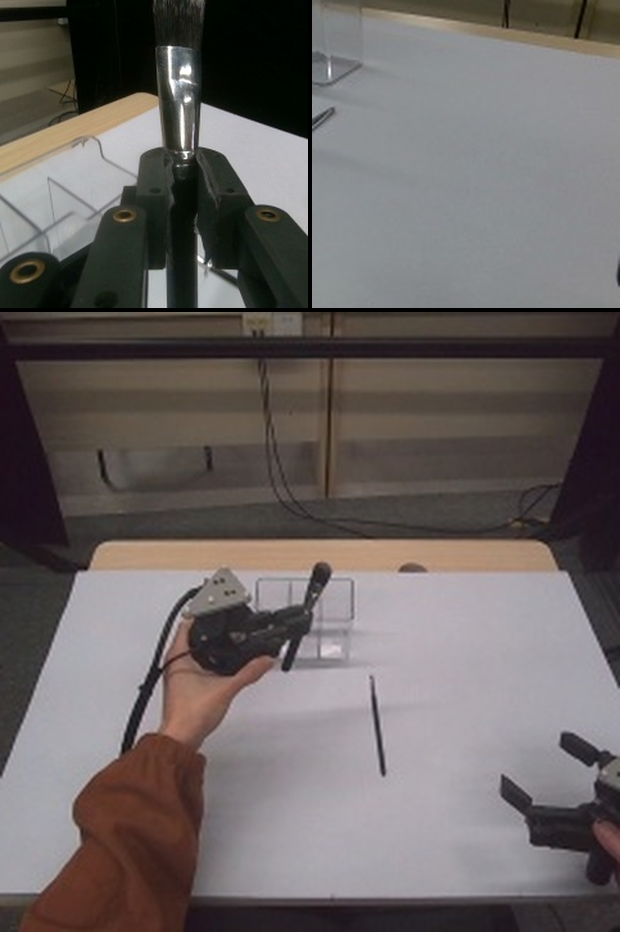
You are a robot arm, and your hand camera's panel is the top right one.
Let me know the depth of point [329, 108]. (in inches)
12.8in.
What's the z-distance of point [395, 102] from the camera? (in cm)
34.2cm.
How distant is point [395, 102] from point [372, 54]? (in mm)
99mm.
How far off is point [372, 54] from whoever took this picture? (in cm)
41.8cm.
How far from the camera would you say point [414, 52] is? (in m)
0.426m.
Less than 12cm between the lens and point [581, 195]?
Nope.
